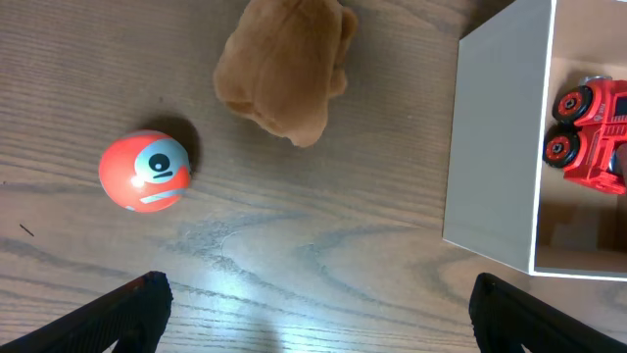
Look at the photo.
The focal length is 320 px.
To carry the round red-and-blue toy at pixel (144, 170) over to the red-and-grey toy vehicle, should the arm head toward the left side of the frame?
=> no
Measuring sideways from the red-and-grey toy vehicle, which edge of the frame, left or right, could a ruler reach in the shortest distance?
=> right
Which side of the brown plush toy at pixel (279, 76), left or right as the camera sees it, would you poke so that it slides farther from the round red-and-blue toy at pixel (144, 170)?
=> left
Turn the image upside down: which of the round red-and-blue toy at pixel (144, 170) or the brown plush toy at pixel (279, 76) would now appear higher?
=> the round red-and-blue toy
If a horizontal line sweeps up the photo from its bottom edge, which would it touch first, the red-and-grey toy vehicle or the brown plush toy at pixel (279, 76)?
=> the red-and-grey toy vehicle
